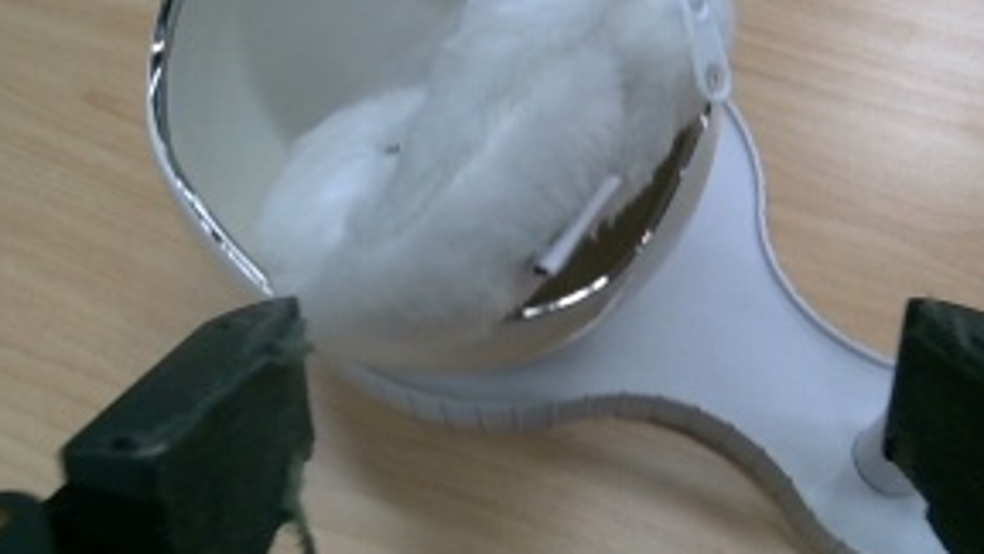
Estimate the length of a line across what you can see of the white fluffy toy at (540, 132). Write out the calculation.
Physical size ≈ 4.2 cm
Opposite edges: (445, 36), (616, 209)
Size in the image = √((616 − 445)² + (209 − 36)²) = 243 px
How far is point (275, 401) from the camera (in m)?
0.081
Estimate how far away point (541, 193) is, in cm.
11.9
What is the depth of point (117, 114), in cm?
28.9
